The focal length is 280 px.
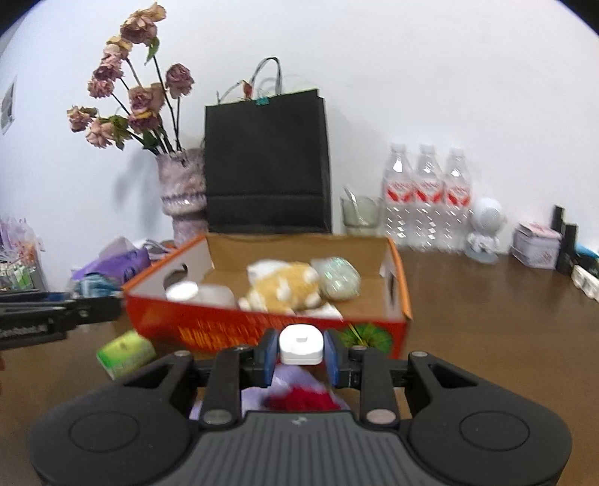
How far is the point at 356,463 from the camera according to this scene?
4.2 cm

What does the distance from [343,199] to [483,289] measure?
1.149ft

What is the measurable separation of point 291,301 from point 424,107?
0.48m

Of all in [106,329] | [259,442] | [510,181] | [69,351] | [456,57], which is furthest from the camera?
[510,181]

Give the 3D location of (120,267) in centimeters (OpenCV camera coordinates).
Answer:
(-30.1, -0.4, 39.7)

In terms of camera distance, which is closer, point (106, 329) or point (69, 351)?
point (69, 351)

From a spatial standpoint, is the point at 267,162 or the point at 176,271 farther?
the point at 267,162

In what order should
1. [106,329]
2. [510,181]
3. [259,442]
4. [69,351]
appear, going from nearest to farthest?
1. [259,442]
2. [69,351]
3. [106,329]
4. [510,181]

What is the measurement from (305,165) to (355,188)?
0.15m

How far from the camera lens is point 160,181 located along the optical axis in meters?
0.56

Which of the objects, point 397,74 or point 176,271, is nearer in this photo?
point 176,271

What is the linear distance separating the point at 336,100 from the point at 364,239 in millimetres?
325

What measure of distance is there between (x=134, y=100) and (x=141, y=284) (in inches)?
14.58

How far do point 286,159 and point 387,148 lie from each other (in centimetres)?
22.0

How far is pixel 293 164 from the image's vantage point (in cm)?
48.7

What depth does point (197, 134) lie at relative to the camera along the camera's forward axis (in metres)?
0.62

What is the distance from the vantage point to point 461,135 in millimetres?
470

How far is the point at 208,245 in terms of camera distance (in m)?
0.49

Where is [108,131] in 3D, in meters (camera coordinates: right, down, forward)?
(-0.413, -0.297, 0.439)

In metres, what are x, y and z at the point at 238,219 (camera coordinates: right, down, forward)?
(-0.127, -0.103, 0.557)

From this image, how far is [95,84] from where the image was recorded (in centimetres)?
39.3

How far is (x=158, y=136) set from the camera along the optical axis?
504mm

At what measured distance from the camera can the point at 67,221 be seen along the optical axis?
0.90 meters
